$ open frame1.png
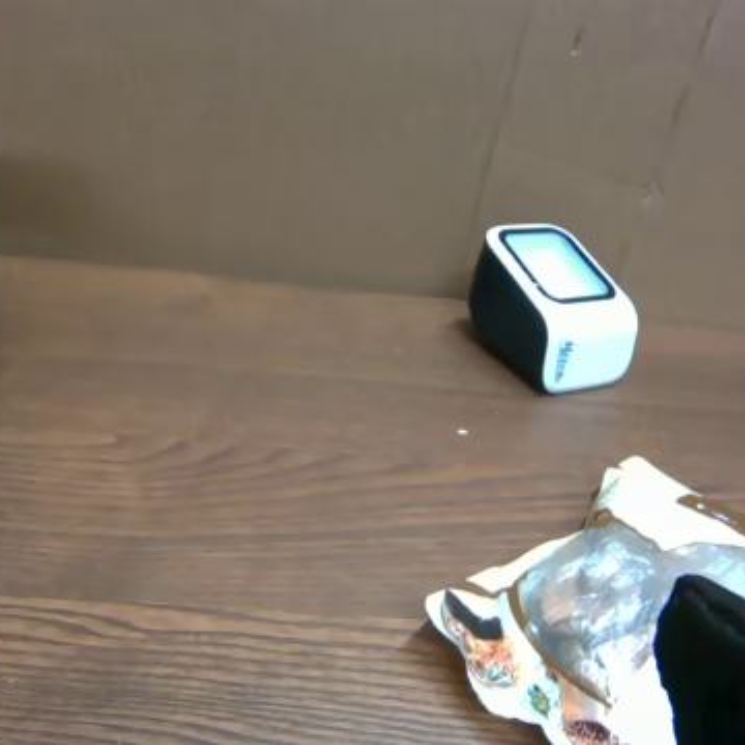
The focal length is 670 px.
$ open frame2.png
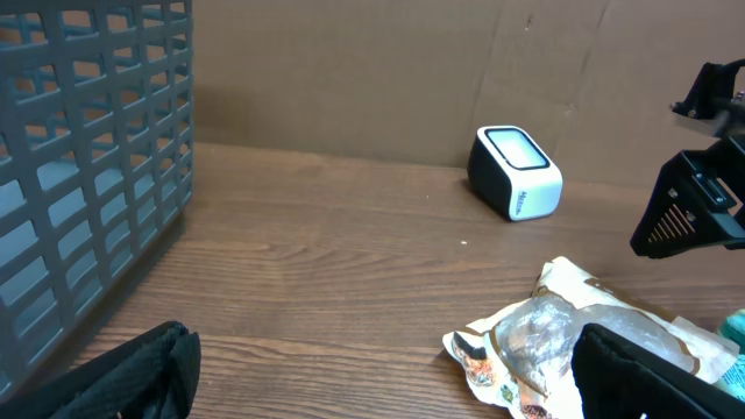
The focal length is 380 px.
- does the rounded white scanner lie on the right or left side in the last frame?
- right
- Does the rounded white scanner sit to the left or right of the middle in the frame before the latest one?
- right
